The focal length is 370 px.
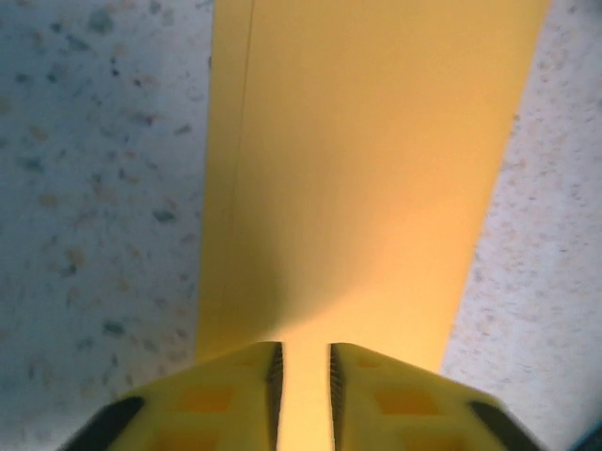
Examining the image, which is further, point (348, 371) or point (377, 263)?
point (377, 263)

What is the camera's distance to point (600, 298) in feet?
0.741

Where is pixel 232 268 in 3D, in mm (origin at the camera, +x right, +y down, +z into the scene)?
(-16, 10, 87)

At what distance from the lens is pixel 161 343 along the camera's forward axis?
0.275 feet

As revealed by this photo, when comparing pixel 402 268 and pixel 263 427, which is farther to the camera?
pixel 402 268

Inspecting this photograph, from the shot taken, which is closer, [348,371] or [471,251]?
[348,371]

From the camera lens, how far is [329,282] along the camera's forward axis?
0.104m

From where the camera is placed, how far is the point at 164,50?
6.5 centimetres

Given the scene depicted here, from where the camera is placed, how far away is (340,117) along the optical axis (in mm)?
88

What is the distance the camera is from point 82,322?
73 mm

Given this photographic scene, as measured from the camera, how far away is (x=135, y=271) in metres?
0.075

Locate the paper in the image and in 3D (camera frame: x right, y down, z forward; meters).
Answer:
(367, 169), at (0.018, -0.015, 0.097)

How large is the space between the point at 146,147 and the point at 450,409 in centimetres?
7.1

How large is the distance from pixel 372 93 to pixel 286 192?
0.032 meters

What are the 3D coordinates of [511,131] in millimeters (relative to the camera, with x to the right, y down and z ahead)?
(71, -32, 123)

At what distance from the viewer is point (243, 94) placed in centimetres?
7.4

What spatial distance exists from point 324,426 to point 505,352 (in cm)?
11.0

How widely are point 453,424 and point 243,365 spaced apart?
0.134 ft
